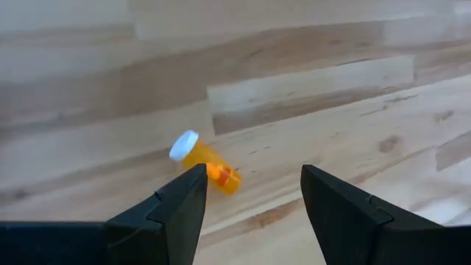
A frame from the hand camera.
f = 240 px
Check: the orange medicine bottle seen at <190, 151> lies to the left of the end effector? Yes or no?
yes
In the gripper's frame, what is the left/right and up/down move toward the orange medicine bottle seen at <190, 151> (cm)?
left 5.0 cm, then down 2.7 cm
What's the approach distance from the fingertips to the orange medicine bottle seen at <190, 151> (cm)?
8.9 cm
